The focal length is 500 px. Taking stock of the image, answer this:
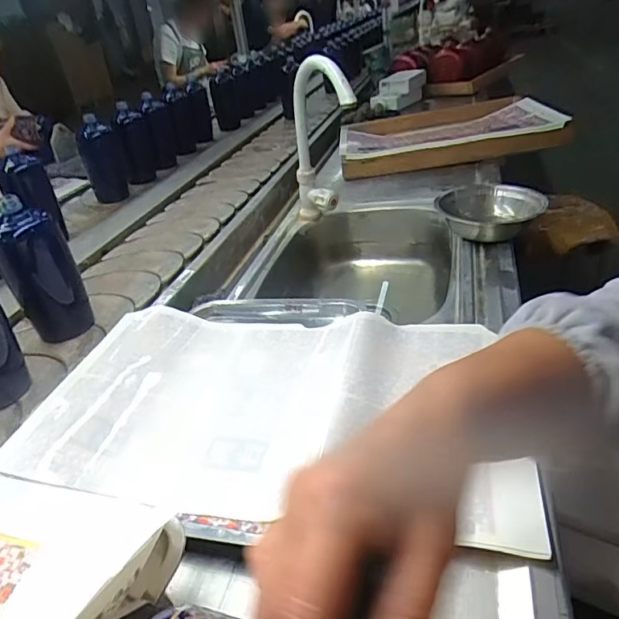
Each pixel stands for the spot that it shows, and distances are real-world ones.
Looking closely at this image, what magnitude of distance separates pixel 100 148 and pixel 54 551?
103.2 centimetres

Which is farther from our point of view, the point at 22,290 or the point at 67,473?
the point at 22,290

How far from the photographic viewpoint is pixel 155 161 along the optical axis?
4.500 feet

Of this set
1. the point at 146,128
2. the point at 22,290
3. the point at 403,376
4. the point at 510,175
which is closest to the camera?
the point at 403,376

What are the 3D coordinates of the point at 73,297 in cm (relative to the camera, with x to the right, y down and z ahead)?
(-32.3, -1.6, 68.3)

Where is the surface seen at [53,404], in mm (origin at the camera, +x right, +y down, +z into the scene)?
(-276, 103, 536)

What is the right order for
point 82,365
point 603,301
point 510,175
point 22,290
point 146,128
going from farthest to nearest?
point 146,128 → point 510,175 → point 22,290 → point 82,365 → point 603,301

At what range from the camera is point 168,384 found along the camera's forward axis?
0.581m

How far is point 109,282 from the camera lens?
0.818m

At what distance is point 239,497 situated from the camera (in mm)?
435

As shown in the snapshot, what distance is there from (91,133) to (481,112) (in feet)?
3.465

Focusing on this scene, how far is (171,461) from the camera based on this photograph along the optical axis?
0.482m

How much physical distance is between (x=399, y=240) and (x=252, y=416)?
590 millimetres

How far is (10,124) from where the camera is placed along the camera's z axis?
1635 millimetres

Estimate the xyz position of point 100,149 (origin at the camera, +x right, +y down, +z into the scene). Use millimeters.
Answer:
(-496, -378, 1180)

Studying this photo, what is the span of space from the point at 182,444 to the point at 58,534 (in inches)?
5.72

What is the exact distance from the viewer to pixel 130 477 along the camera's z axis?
0.471 metres

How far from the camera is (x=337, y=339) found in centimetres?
59.2

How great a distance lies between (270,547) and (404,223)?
0.851 metres

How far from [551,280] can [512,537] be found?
1096mm

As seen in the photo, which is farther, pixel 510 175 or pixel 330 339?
pixel 510 175

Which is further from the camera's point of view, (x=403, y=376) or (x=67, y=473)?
(x=403, y=376)

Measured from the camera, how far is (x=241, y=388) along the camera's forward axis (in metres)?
0.565
